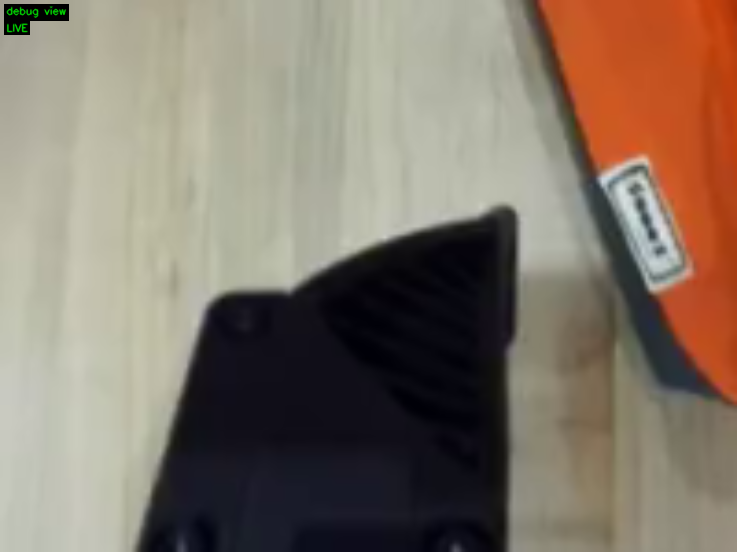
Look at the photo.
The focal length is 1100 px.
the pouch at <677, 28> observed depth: 25.8 cm
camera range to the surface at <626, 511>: 35.0 cm
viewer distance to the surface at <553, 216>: 36.1 cm
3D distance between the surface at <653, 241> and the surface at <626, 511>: 11.3 cm
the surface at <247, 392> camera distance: 14.0 cm
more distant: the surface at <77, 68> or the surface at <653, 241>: the surface at <77, 68>
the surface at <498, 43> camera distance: 36.8 cm
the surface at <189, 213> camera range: 38.4 cm
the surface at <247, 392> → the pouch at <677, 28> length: 16.5 cm
